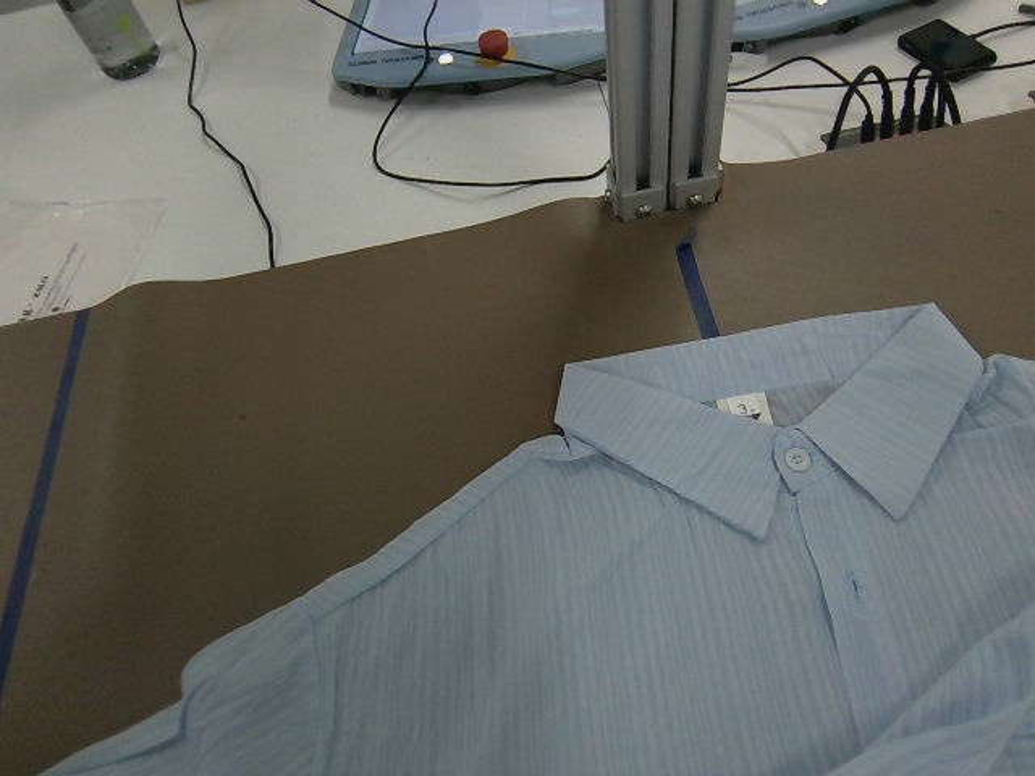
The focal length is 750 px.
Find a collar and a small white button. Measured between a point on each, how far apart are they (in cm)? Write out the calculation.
Collar: at (903, 371), depth ~ 39.4 cm
Small white button: at (799, 461), depth ~ 37.6 cm
Difference across the image ~ 7.7 cm
Depth difference = 39.4 - 37.6 = 1.8 cm
Straight-line distance = sqrt(difference across the image**2 + depth difference**2) = sqrt(7.7**2 + 1.8**2) = 7.9 cm
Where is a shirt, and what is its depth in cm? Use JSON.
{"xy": [681, 586], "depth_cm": 35.0}
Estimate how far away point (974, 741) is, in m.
0.297
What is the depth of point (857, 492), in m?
0.364
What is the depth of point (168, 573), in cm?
39.4
